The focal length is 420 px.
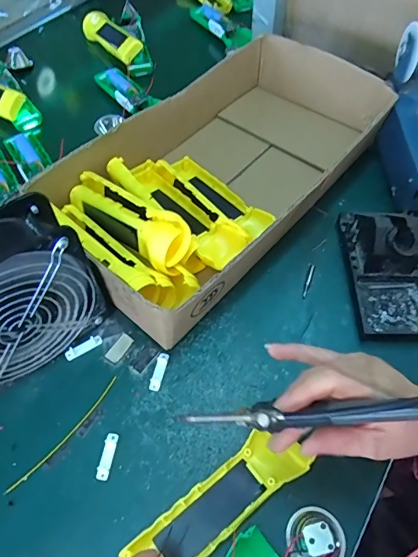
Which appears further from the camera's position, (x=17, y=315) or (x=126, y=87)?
(x=126, y=87)

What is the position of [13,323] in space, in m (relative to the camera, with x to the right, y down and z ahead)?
(-0.160, 0.037, 0.346)

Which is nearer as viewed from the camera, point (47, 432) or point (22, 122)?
point (47, 432)

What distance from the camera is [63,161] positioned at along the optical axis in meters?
0.462

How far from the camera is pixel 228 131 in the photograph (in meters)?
0.616

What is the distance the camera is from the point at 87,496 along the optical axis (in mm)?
350

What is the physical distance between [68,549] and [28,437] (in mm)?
99

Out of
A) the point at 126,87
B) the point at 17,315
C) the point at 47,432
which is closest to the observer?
the point at 17,315

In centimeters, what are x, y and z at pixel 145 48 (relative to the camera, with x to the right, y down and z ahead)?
(-11.0, -39.7, 73.2)

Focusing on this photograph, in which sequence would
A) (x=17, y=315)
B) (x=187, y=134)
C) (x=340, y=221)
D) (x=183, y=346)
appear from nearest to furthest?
(x=17, y=315) < (x=183, y=346) < (x=340, y=221) < (x=187, y=134)

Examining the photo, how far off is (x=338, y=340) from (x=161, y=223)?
8.36 inches

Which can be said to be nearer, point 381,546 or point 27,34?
point 381,546

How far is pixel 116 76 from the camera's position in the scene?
26.52 inches

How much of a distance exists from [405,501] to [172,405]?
0.800ft

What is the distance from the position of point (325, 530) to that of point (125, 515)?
15.6 centimetres

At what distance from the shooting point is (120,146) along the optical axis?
1.617 ft

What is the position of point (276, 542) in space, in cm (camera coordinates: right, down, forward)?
(5.2, 20.5, 32.8)

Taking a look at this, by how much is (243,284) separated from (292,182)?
0.190 metres

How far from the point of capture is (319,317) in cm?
44.4

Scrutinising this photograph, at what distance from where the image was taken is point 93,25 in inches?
31.04

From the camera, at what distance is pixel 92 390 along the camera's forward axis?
1.326ft

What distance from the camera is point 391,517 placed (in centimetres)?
40.5

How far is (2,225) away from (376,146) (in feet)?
1.626
